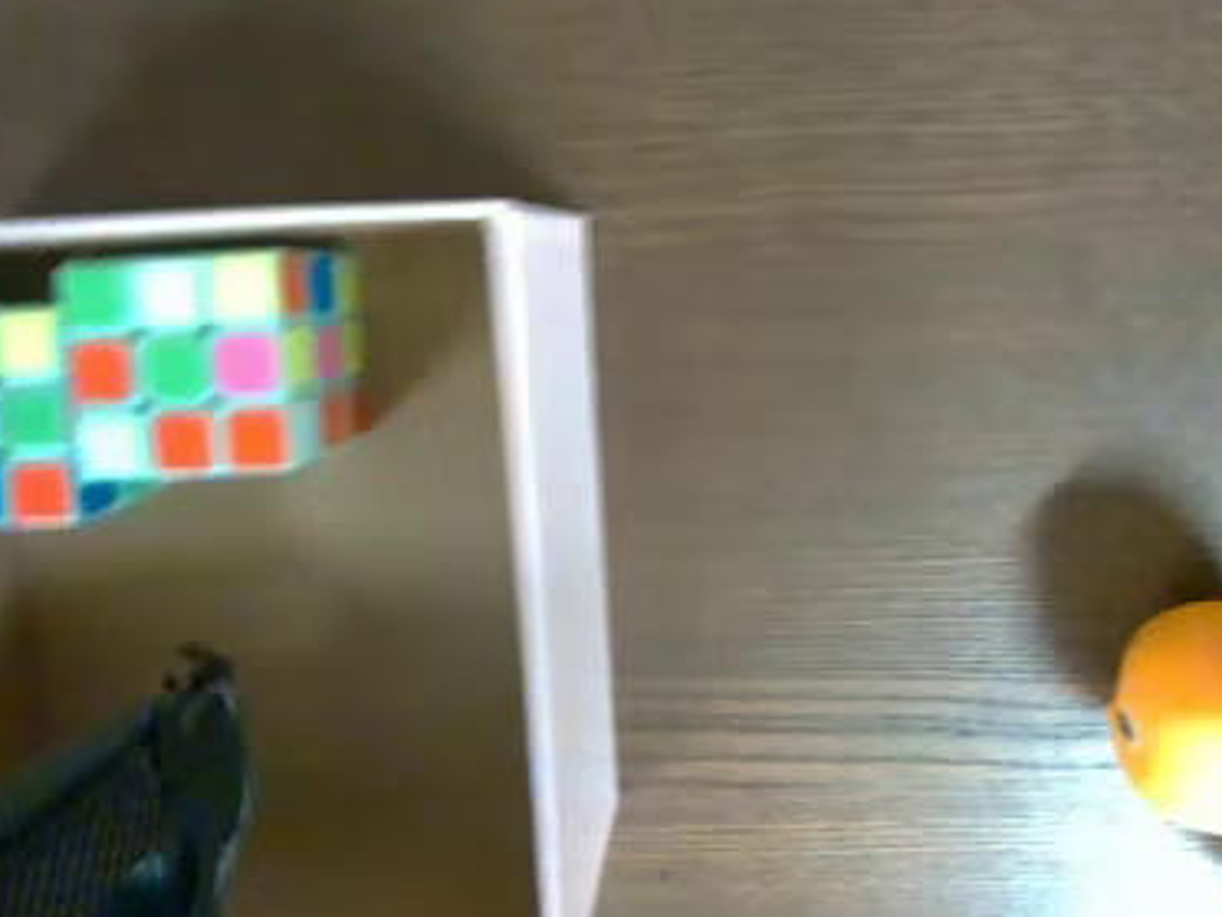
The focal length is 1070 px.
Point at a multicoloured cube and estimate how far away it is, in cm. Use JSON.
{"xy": [208, 336], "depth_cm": 26.8}
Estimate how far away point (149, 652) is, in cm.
33.6
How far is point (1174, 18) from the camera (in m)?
0.31
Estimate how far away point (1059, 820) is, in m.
0.34
